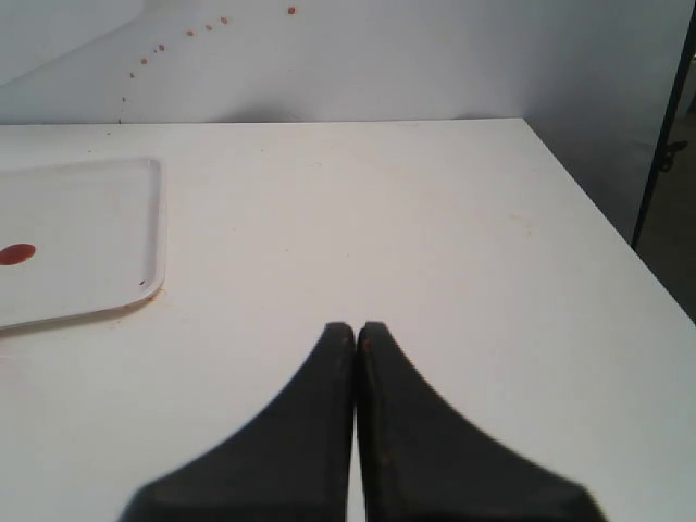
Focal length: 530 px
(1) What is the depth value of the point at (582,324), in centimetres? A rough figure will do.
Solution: about 40 cm
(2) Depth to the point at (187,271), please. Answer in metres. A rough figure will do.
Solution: about 0.44 m
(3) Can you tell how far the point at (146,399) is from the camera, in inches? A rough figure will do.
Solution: about 13 in
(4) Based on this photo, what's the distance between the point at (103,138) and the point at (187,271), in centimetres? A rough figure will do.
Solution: about 32 cm
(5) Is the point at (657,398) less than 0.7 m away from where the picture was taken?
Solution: yes
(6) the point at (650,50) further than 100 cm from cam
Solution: no
